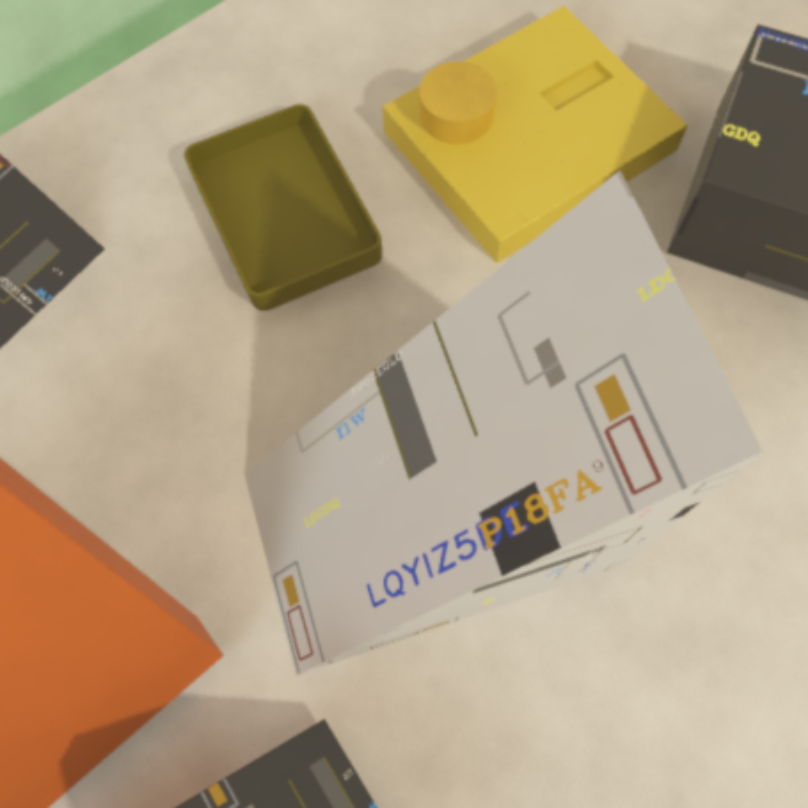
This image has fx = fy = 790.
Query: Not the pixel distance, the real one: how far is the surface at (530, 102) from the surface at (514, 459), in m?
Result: 0.23 meters
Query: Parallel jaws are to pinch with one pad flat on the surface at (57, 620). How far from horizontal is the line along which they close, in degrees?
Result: 19°
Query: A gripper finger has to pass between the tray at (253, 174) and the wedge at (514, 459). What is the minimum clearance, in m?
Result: 0.08 meters
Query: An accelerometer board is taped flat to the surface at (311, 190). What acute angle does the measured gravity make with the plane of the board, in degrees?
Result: 90°
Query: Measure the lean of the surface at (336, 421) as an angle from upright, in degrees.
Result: 44°
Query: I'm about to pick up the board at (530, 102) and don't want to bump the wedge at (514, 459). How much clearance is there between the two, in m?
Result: 0.07 meters
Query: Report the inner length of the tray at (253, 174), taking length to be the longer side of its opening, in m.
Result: 0.09 meters
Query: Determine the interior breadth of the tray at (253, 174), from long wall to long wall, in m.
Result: 0.06 meters
